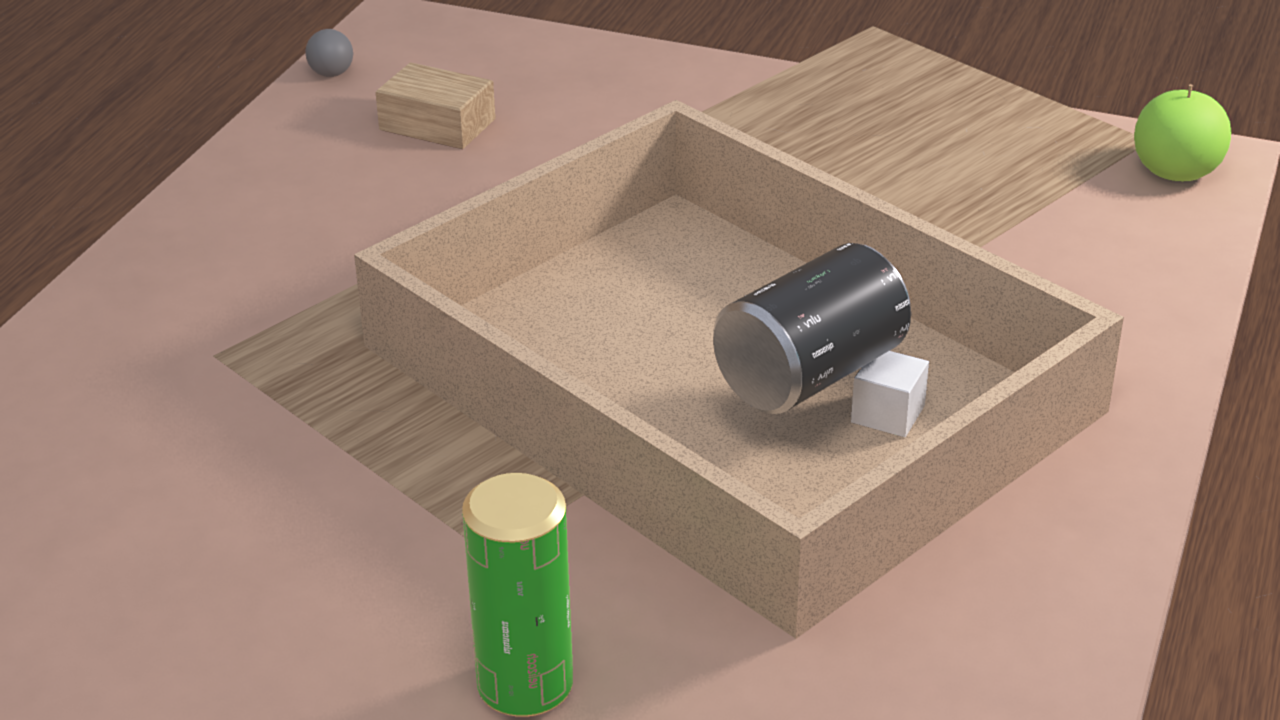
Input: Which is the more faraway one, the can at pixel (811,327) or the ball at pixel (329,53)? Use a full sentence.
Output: In this photo, of the can at pixel (811,327) and the ball at pixel (329,53), the more distant one is the ball.
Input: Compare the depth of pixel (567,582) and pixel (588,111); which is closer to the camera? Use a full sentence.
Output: Between pixel (567,582) and pixel (588,111), the one closer to the camera is pixel (567,582).
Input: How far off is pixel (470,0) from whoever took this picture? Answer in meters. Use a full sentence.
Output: The distance between the lens and pixel (470,0) is 3.42 metres.
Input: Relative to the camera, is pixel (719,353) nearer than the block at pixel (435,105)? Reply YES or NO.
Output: YES
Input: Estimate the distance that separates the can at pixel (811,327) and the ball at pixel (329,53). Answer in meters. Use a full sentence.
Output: Between the can at pixel (811,327) and the ball at pixel (329,53), the distance is 0.63 metres.
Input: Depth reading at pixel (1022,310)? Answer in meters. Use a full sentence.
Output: The camera sees pixel (1022,310) at a depth of 1.29 metres.
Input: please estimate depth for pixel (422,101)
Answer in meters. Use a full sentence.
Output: From the viewpoint of this photo, pixel (422,101) is 1.56 metres away.
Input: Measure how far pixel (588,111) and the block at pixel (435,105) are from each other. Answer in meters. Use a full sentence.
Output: A straight line from pixel (588,111) to the block at pixel (435,105) would be 0.13 metres long.
